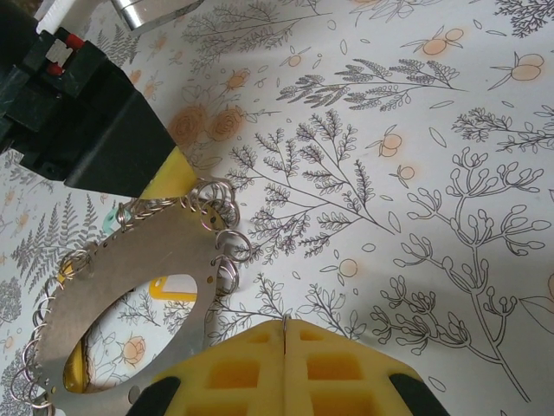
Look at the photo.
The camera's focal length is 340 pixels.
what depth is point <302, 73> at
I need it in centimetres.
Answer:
around 22.5 cm
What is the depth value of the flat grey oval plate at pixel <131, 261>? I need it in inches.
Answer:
around 9.2 in
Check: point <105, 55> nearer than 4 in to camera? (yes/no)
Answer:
no
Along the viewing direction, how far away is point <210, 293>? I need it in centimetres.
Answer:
around 19.3 cm
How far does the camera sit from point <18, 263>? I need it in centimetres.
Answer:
around 31.4 cm
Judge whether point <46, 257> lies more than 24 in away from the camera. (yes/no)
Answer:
no
